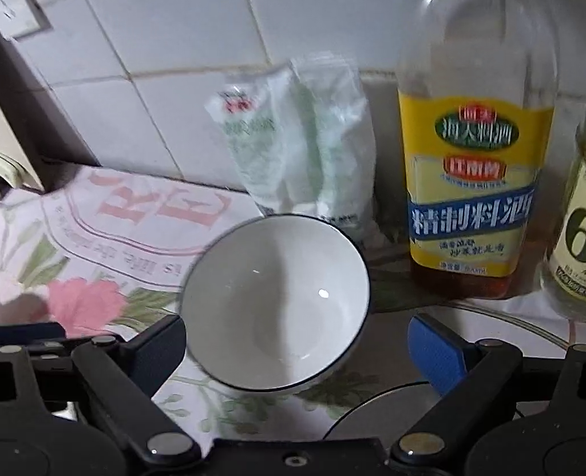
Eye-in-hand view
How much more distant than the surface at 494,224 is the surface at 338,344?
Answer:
1.6 inches
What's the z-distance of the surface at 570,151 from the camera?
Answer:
8.5 inches
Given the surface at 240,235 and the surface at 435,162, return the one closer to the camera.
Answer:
The surface at 435,162
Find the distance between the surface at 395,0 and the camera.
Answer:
7.8 inches
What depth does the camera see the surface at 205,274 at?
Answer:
11.1 inches
